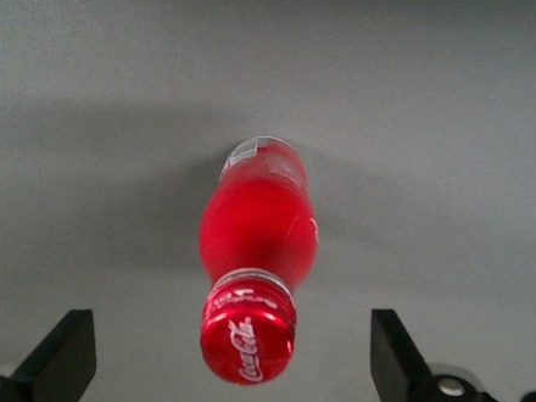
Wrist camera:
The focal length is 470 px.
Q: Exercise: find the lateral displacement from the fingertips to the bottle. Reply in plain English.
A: Maybe 1.0 cm to the right.
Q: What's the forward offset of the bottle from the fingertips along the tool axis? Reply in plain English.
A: Roughly 1.1 cm ahead of the tips.
